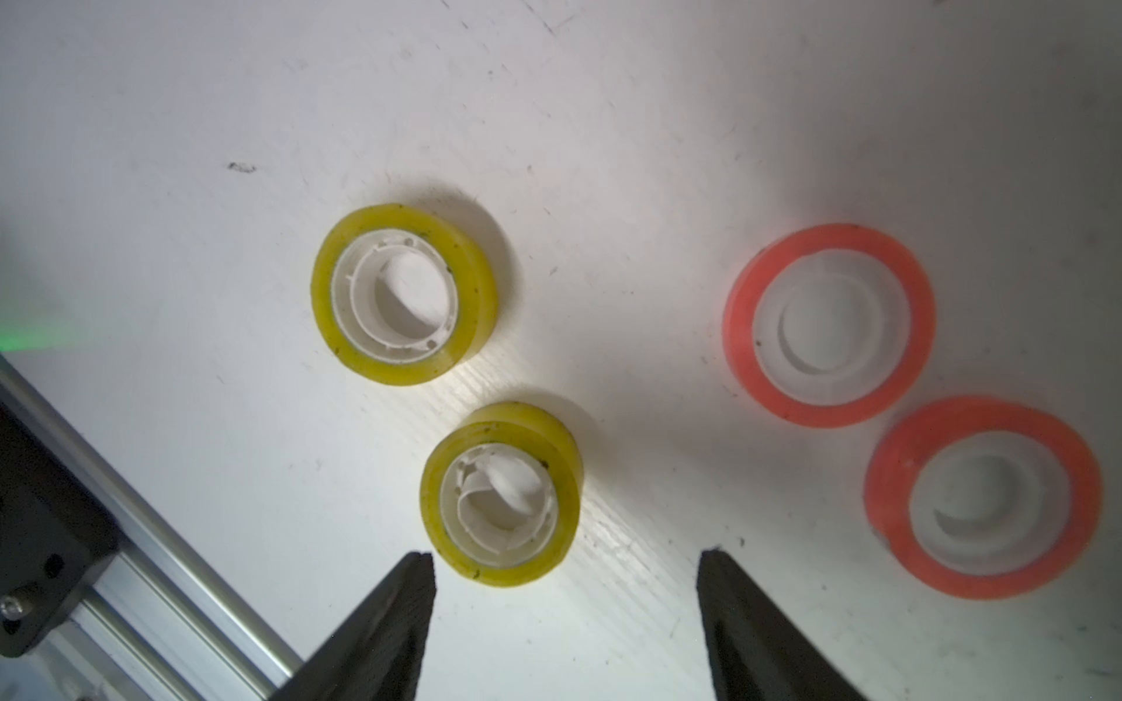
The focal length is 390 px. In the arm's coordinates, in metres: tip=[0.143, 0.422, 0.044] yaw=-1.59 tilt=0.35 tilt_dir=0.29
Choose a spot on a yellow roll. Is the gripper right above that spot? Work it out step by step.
Yellow roll: pixel (508, 434)
Going straight down, the gripper lands at: (569, 532)
Gap right in the image ≈ -0.017 m
Gap up in the image ≈ 0.027 m
Image right, in the arm's axes = (cos(yaw), sin(yaw)) = (cos(-1.59), sin(-1.59)) = (-0.019, -1.000)
Image up, in the arm's axes = (-sin(yaw), cos(yaw)) = (1.000, -0.019)
Move = gap right × image right + gap up × image up = -0.017 × (-0.019, -1.000) + 0.027 × (1.000, -0.019) = (0.027, 0.016) m
New position = tip + move = (0.143, 0.422) + (0.027, 0.016) = (0.170, 0.438) m
Distance to move = √(0.027² + 0.016²) = 0.031 m
Lined up (within 0.02 m)? 0.031 ≥ 0.02, so no
